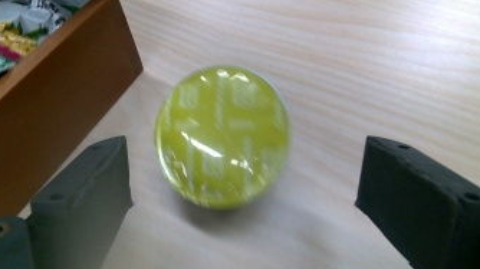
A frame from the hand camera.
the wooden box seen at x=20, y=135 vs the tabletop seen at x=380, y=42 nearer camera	wooden box
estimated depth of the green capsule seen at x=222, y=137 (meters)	0.111
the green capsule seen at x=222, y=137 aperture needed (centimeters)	5.1
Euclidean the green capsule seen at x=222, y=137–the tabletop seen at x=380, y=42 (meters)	0.126
